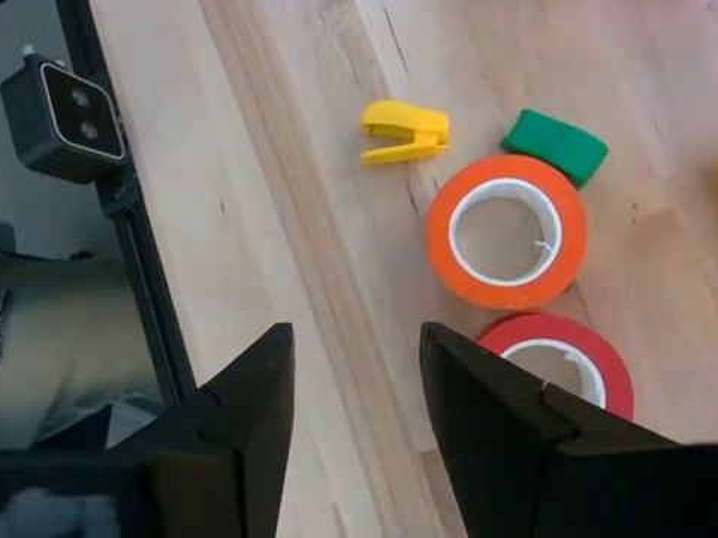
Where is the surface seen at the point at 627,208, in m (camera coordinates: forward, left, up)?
(0.209, -0.110, 0.025)

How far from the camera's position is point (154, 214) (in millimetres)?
250

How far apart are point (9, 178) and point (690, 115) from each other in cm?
145.2

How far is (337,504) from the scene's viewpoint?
225 millimetres

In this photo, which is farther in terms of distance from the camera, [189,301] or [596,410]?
[189,301]

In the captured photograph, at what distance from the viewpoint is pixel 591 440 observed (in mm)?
63

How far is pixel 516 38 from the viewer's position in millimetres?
221

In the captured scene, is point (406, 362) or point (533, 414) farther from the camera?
point (406, 362)

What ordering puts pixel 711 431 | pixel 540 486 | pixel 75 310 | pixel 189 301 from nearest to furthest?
pixel 540 486, pixel 711 431, pixel 189 301, pixel 75 310

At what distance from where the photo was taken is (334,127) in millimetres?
234

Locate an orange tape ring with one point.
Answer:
(504, 230)

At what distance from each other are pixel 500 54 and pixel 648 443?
0.199 meters

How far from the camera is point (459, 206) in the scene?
7.89 inches

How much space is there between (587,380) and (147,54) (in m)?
0.265

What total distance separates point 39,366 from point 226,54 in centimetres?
41.7

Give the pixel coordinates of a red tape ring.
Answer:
[552, 368]

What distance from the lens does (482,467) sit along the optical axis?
0.263 feet

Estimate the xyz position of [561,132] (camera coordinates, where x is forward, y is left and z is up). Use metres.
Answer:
(0.200, -0.080, 0.055)

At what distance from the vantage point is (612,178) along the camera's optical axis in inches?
8.30
